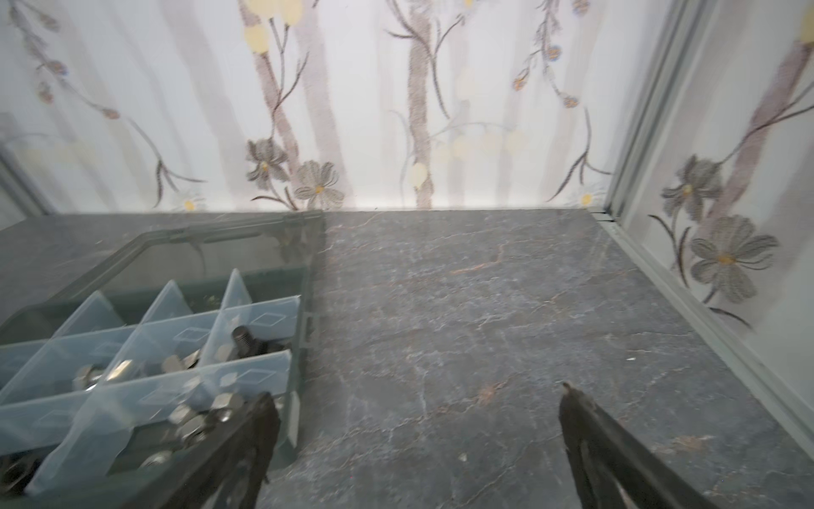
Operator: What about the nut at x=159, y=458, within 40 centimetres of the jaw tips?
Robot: yes
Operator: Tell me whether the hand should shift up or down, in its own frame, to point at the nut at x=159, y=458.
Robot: down
